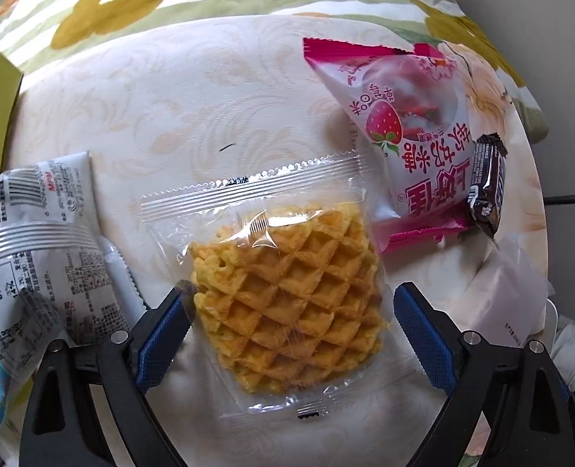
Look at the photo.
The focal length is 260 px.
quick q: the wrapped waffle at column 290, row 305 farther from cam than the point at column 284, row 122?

no

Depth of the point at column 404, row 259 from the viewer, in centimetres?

~13.0 centimetres

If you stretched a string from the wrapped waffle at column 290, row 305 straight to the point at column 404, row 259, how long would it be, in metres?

~0.072 metres

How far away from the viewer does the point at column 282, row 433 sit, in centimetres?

~12.1 centimetres

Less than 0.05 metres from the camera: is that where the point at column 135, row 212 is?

no

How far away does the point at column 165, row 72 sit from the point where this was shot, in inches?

~4.5 inches

